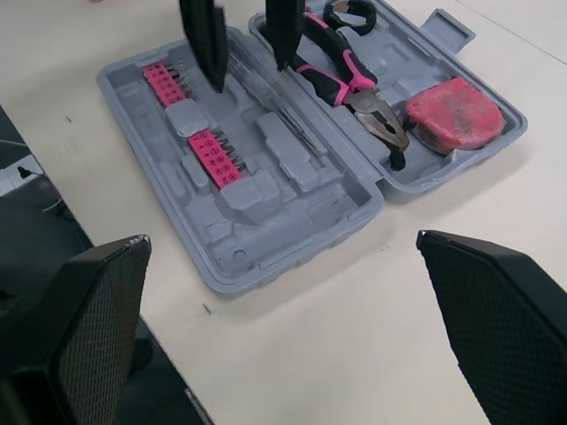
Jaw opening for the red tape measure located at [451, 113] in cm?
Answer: 6.1 centimeters.
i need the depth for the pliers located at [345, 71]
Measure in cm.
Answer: 30.4 centimeters.
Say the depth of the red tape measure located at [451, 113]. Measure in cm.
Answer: 27.6 centimeters.
